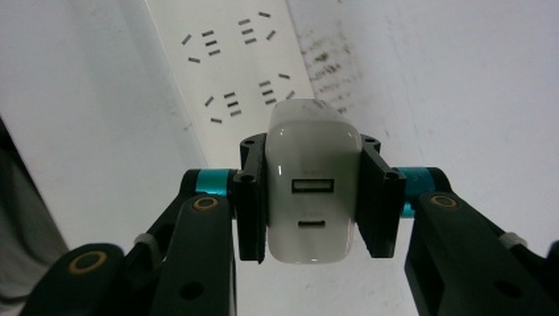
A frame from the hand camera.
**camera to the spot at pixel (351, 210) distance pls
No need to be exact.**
10 cm

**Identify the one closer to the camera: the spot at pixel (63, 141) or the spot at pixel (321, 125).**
the spot at pixel (321, 125)

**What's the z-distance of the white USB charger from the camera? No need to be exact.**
10 cm

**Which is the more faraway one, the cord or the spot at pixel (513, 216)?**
No cord in view, so I can't say.

